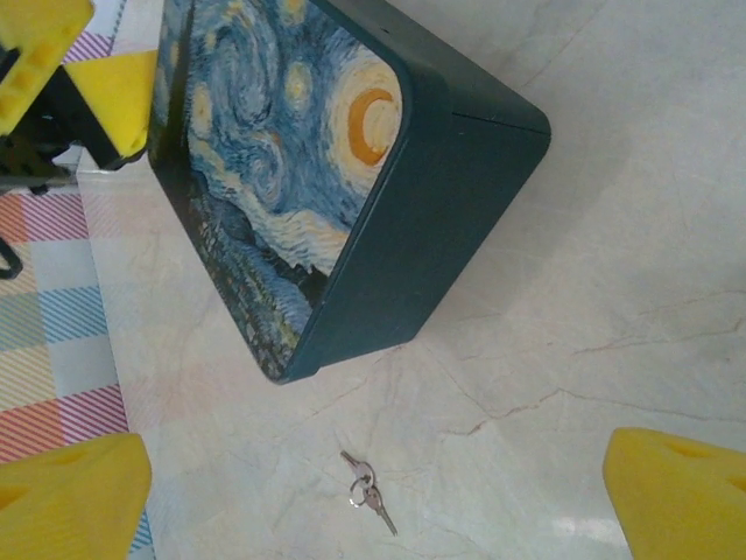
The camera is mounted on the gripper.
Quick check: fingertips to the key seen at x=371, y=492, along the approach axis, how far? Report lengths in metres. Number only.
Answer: 0.115
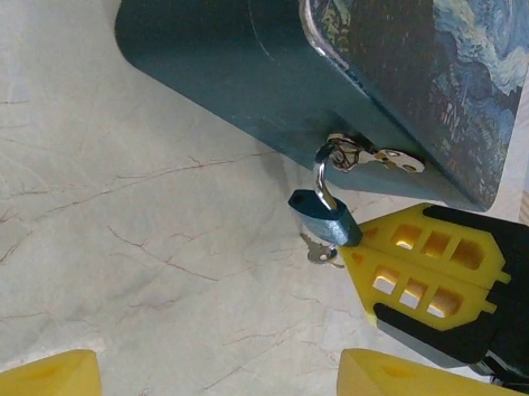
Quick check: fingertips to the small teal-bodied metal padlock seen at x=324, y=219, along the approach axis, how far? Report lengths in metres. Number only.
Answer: 0.080
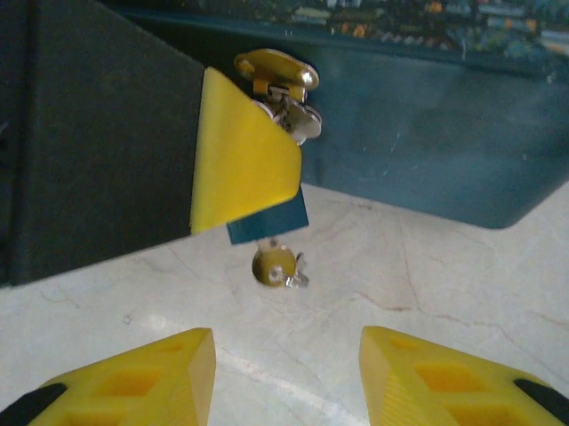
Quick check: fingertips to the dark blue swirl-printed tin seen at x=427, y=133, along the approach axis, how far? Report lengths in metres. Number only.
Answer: 0.032
